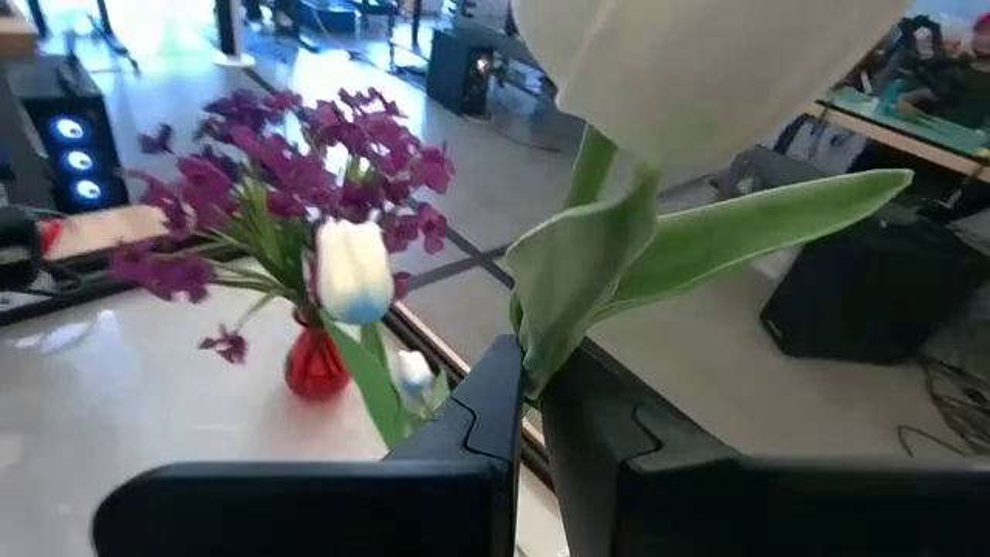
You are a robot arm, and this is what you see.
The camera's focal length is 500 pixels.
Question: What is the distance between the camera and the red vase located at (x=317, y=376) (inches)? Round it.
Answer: Around 19 inches.

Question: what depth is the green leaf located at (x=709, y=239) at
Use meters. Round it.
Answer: Around 0.10 meters.

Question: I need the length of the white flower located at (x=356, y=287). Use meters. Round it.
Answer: It's about 0.04 meters long.

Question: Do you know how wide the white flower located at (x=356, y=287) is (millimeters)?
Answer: Somewhere near 26 millimeters.

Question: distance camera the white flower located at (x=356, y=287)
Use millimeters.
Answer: It's about 178 millimeters away.

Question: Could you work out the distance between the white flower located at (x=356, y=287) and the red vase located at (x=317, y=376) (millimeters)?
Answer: 346 millimeters or so.

